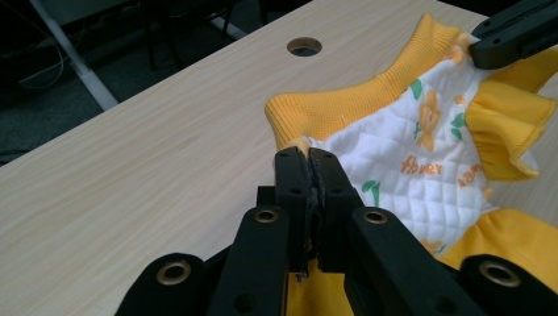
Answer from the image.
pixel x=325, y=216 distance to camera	3.0 in
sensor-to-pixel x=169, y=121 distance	13.0 in
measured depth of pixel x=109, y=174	11.3 in
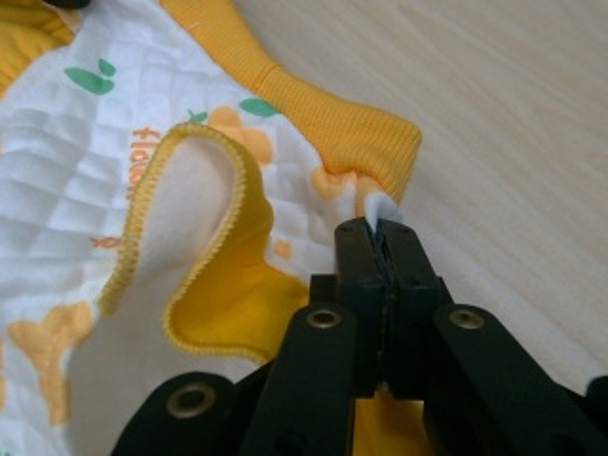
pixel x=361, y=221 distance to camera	3.8 in
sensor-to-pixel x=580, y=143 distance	5.9 in
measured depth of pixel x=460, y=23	6.6 in
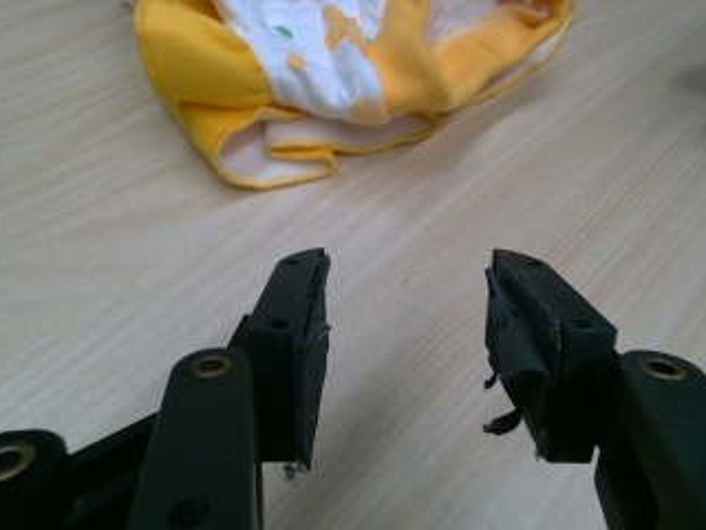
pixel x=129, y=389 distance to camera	5.1 in
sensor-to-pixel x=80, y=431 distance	4.8 in
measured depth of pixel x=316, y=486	4.8 in
